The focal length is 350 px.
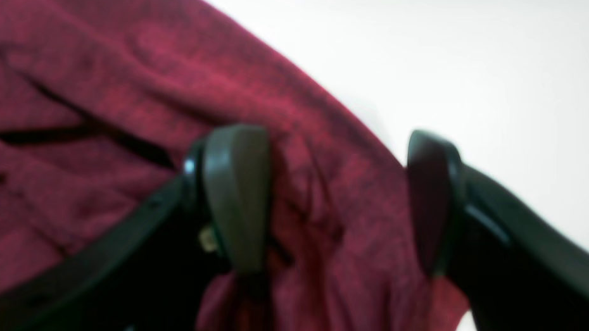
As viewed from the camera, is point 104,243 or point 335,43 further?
point 335,43

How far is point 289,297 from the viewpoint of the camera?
0.113m

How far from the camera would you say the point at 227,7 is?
14.1 cm

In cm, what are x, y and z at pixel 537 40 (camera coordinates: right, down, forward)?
(9.9, -5.1, 13.3)

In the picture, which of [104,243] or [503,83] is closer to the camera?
[104,243]

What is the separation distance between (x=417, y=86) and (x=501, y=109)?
0.115 ft

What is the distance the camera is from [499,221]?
0.066 metres

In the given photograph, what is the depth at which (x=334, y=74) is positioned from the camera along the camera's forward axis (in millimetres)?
133

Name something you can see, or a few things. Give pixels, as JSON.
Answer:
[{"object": "t-shirt", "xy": [57, 109]}]

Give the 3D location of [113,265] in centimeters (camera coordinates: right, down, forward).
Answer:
(-3.1, 1.8, 6.4)

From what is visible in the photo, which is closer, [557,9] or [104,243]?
[104,243]

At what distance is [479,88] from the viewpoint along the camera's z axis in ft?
0.432

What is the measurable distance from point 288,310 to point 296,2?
0.374ft

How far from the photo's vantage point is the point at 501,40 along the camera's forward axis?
0.133m

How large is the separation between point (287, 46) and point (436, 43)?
0.193 ft

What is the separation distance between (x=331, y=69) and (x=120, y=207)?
9.1 centimetres

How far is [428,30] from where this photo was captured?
0.135m

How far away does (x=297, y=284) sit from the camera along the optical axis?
0.372ft
